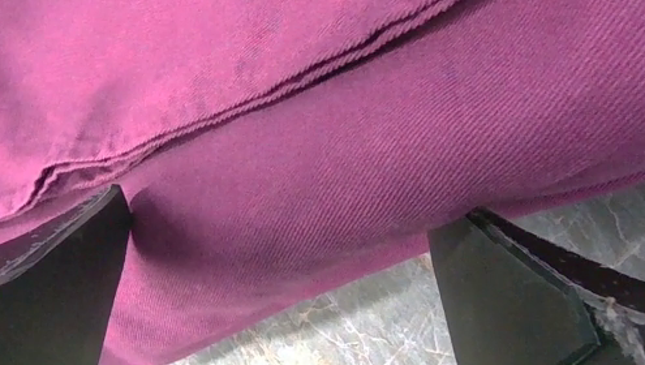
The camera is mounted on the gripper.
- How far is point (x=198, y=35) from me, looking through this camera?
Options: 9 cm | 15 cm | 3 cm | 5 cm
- 15 cm
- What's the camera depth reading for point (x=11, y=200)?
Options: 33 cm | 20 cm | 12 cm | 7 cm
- 20 cm
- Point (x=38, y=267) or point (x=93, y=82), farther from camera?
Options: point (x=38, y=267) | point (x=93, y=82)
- point (x=93, y=82)
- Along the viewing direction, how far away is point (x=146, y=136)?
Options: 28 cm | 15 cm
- 15 cm
